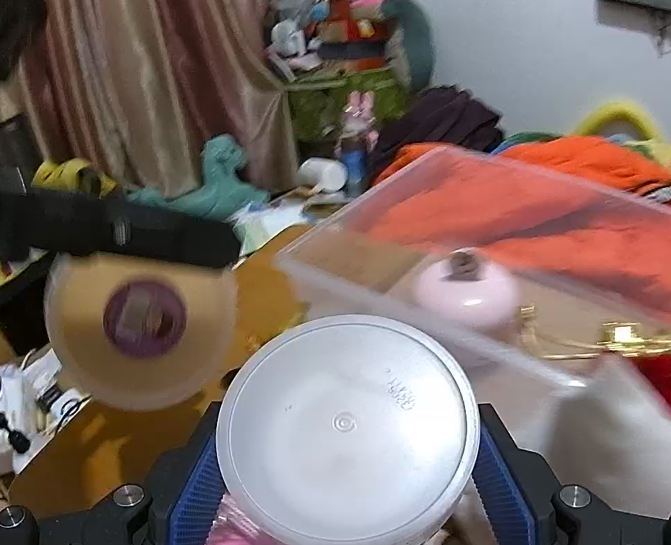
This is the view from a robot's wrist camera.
From where the picture was taken, pixel column 269, row 185 is about 205.7 cm away.
Between pixel column 667, row 77 and pixel column 534, row 275, the object deeper in the scene is pixel column 667, row 77.
Of the two, pixel column 540, row 506 and pixel column 139, row 116, the one nearest the camera is pixel column 540, row 506.
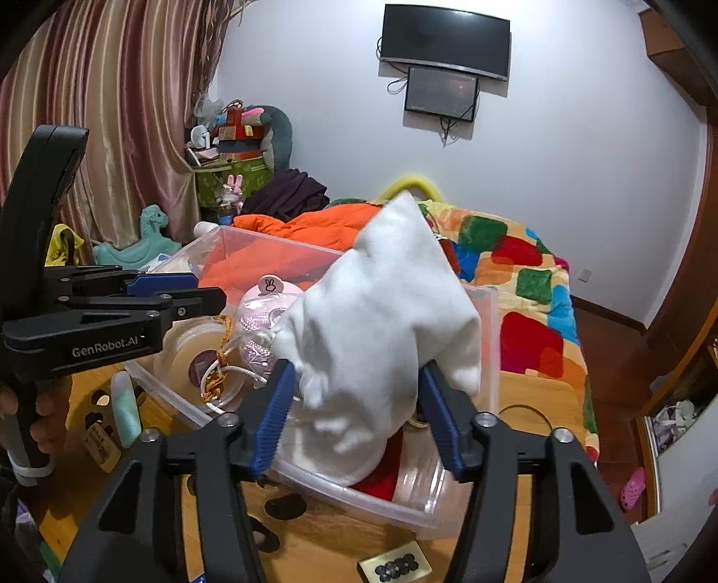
From where the picture was taken, pixel column 527, row 105 is about 104.9 cm away.
Between pixel column 334, row 373 and pixel column 492, row 351, the object deeper in the scene is pixel column 492, row 351.
Of the two, pixel column 319, row 250 and pixel column 166, row 145, the one nearest the camera is pixel column 319, row 250.
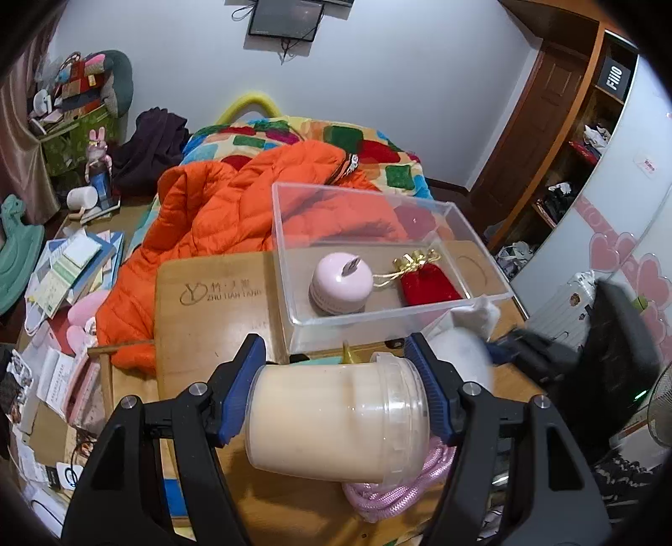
From where the picture was taken, pixel column 407, row 72 is about 140.1 cm away.
Between pixel column 358, row 106 and pixel column 313, row 284, the object deeper in the scene is pixel column 358, row 106.
Of the two, pixel column 247, row 186 and pixel column 318, row 305, the one nearest the camera is pixel column 318, row 305.
